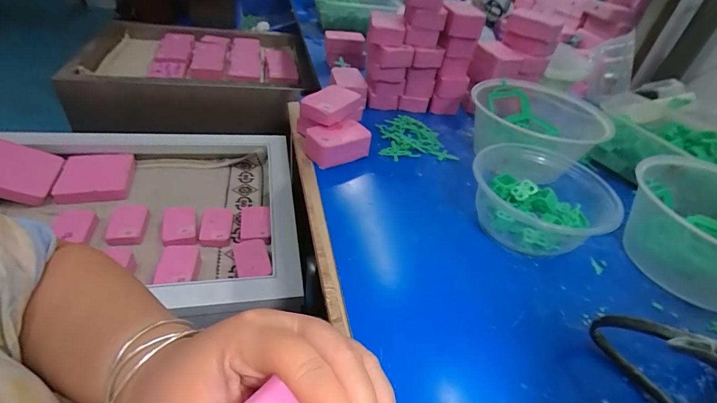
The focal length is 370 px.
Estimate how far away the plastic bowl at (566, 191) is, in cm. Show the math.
Endpoints: (474, 201), (621, 201)
True size ≈ 15.1 cm
Size in the image = 621 − 474 = 147 px
Distance from the camera = focal length × true size / size in the image = 370 × 15.1 / 147 = 38.0 cm
